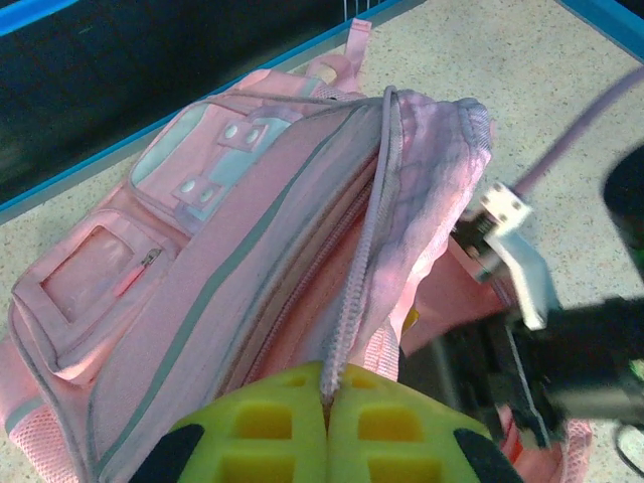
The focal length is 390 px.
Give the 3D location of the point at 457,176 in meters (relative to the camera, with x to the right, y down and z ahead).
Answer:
(0.039, -0.019, 0.114)

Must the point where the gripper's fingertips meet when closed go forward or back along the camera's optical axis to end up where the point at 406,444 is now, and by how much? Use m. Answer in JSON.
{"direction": "back", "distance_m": 0.035}

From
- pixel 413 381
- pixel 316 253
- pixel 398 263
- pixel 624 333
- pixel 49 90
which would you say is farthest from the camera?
pixel 49 90

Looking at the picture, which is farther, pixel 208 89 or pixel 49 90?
pixel 208 89

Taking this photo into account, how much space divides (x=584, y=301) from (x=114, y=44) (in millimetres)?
513

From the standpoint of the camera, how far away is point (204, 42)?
0.440 m

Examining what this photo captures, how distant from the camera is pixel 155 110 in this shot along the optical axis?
46.8 centimetres

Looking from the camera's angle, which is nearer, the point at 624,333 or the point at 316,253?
the point at 316,253

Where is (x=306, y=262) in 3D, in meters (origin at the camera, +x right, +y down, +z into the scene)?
(-0.006, 0.008, 0.145)

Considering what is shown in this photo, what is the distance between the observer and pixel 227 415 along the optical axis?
0.066 metres

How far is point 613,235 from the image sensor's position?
37.4cm

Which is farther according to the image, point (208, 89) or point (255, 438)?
point (208, 89)

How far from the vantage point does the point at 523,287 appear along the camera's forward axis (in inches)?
7.76

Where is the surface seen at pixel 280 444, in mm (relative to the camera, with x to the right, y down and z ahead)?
(-6, 30, 58)

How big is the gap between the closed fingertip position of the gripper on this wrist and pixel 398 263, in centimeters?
3.5

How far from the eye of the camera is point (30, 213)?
425 mm

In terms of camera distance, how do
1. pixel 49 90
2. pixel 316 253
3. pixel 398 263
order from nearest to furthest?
pixel 398 263
pixel 316 253
pixel 49 90

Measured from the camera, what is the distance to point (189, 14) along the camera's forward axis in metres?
0.405

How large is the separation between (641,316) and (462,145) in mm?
130

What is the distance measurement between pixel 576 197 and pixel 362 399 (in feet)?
1.355

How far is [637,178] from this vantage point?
141mm

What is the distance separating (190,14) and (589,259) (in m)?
0.467

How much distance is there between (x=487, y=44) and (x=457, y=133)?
0.444 m

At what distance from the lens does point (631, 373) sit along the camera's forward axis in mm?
166

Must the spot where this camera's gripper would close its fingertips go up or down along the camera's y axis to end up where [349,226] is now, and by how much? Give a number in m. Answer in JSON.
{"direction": "up", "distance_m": 0.039}

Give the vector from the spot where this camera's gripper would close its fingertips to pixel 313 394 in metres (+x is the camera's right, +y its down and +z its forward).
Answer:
(-0.003, -0.005, -0.020)

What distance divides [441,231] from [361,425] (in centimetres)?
6.2
